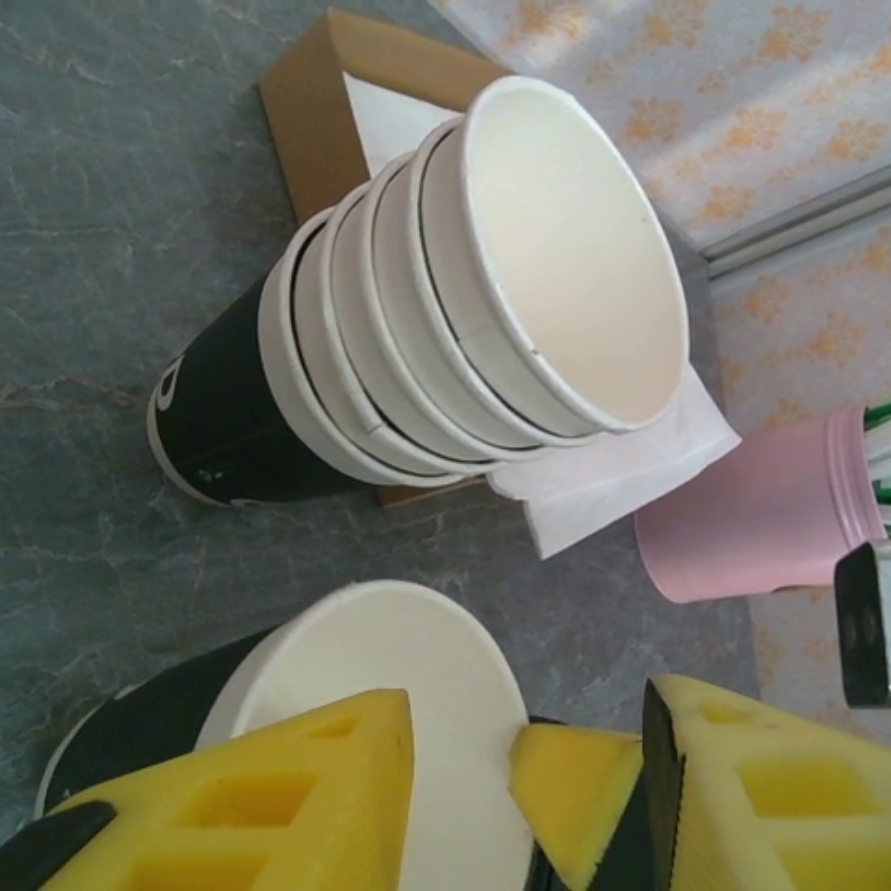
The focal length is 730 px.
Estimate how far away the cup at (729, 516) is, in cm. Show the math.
Actual span ≈ 15.4 cm
Edges: (636, 533), (872, 490)
Span in the image = sqrt((872 - 636)^2 + (533 - 490)^2) = 240 px
Depth = focal length * actual span / span in the image = 730 * 15.4 / 240 = 46.8 cm
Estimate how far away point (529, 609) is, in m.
0.400
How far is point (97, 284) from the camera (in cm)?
26.0
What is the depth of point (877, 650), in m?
0.178
